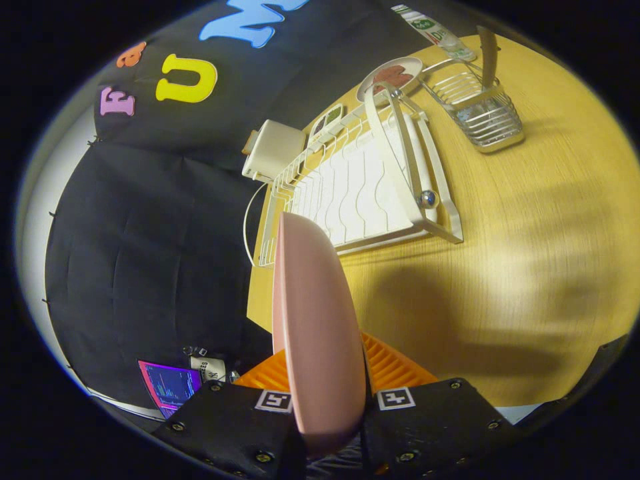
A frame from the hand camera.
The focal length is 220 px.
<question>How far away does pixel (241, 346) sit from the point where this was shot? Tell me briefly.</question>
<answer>About 102.9 cm from the camera.</answer>
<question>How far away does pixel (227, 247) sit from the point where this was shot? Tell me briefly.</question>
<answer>About 111.1 cm from the camera.</answer>
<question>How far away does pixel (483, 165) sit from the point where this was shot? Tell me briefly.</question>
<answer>About 17.6 cm from the camera.</answer>
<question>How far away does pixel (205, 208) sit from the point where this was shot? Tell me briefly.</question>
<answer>About 105.6 cm from the camera.</answer>
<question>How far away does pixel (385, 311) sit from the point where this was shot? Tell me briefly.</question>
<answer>About 23.4 cm from the camera.</answer>
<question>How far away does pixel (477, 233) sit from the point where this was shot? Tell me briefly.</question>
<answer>About 17.1 cm from the camera.</answer>
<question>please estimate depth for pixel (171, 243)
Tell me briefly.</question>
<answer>About 94.9 cm from the camera.</answer>
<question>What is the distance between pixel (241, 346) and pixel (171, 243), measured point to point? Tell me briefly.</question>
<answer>The distance is about 74.0 cm.</answer>
